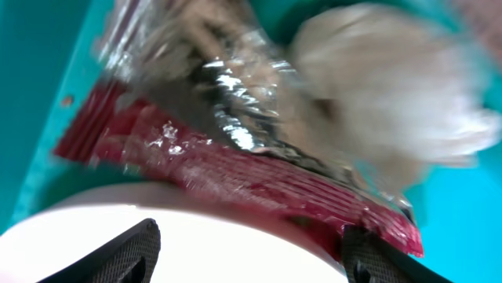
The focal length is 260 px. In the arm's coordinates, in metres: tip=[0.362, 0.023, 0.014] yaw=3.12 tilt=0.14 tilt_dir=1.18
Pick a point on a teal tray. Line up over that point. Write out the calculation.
Teal tray: pixel (51, 28)
Going straight down, the gripper lands at: (251, 199)
Offset right in the picture ≈ -0.054 m
Offset up in the picture ≈ 0.069 m
Picture right, in the arm's axes = (cos(yaw), sin(yaw)) = (cos(3.12), sin(3.12)) = (-1.000, 0.022)
Picture up, in the arm's axes = (-sin(yaw), cos(yaw)) = (-0.022, -1.000)
Move = offset right × picture right + offset up × picture up = -0.054 × (-1.000, 0.022) + 0.069 × (-0.022, -1.000) = (0.052, -0.070) m
New position = tip + move = (0.362, 0.023) + (0.052, -0.070) = (0.414, -0.047) m
Distance to move = √(0.052² + (-0.070)²) = 0.087 m
Lined up to begin with (within 0.02 m)? 0.087 ≥ 0.02, so no
